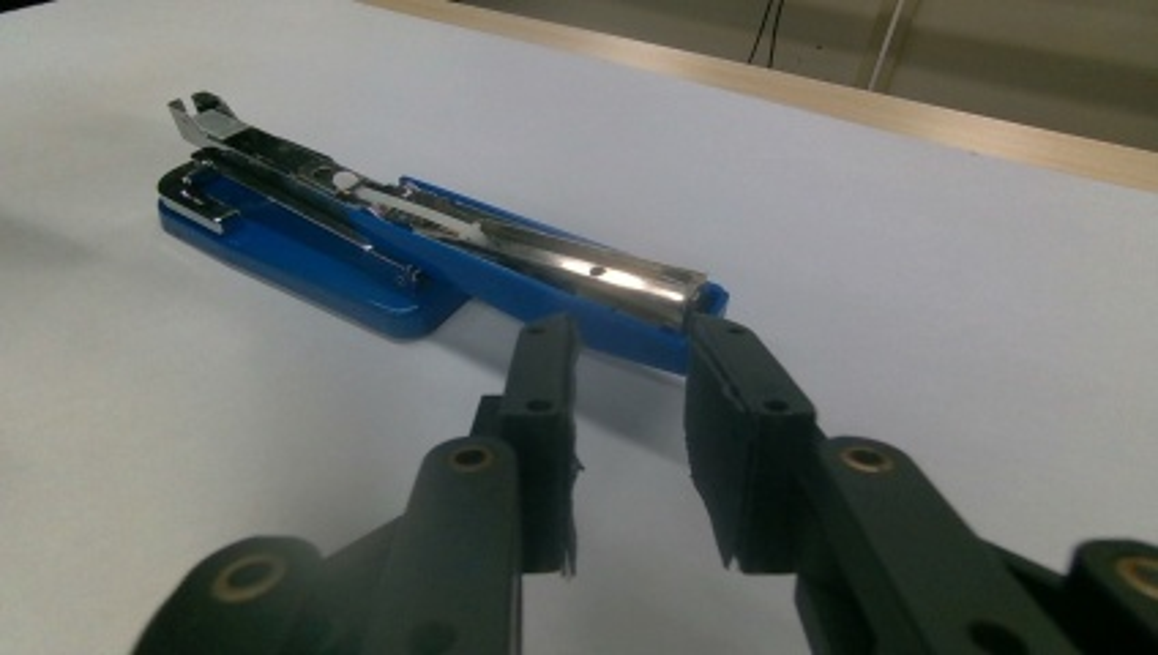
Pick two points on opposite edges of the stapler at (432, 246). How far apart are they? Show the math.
Physical size ≈ 4.7 cm
Opposite edges: (400, 337), (452, 193)
Apparent size = √((452 − 400)² + (337 − 193)²) = 153 px
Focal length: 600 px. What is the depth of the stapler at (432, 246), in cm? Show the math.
Depth = focal length × physical size ÷ apparent size = 600 × 4.7 ÷ 153 = 18.4 cm
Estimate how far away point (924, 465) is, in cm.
15.3
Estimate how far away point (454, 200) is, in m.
0.18
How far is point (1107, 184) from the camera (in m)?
0.25
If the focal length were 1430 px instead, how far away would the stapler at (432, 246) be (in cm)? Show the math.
Depth = focal length × physical size ÷ apparent size = 1430 × 4.7 ÷ 153 = 43.9 cm
